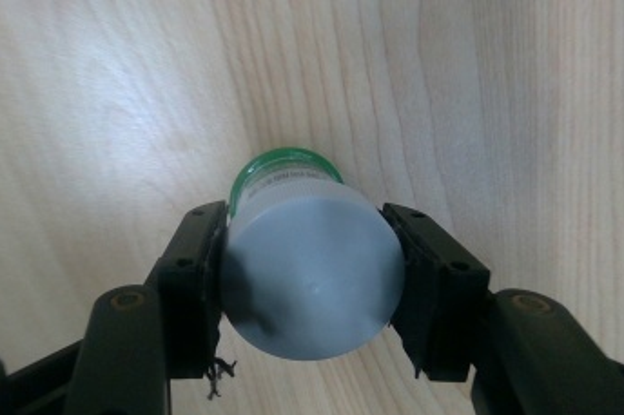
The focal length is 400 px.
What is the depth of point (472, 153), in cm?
15.3
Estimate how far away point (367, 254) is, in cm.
8.1
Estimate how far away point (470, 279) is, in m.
0.071
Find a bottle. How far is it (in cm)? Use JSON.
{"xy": [311, 270], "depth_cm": 8.1}
